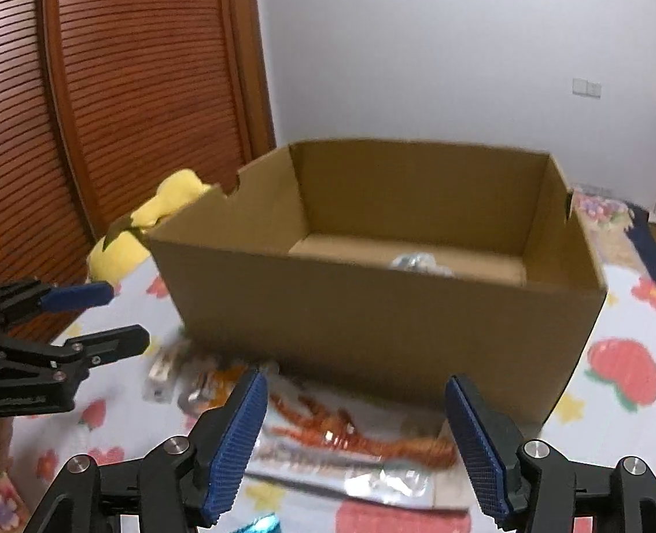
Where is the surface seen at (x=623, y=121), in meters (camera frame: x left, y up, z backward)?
(-1.593, 0.836, -1.329)

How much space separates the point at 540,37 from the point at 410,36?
0.722 m

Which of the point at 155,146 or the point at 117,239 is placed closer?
the point at 117,239

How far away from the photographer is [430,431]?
202 millimetres

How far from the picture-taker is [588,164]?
5.147 ft

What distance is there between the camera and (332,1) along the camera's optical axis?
169.1cm

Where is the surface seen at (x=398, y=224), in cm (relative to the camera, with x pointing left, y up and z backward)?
(-8.2, 5.0, -41.4)

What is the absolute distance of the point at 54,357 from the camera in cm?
14.5

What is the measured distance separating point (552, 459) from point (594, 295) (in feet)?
0.336

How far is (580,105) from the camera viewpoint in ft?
4.676

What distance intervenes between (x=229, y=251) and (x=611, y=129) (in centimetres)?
213.7

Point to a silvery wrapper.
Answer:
(419, 264)

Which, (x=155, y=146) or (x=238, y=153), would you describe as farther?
(x=238, y=153)

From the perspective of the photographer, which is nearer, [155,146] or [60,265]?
[60,265]

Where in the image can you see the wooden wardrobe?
(76, 91)

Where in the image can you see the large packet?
(358, 449)

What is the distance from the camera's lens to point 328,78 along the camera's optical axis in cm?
199.2

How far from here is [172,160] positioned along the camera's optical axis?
1.011 metres

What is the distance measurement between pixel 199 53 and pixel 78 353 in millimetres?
1181

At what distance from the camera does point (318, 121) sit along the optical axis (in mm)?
2181
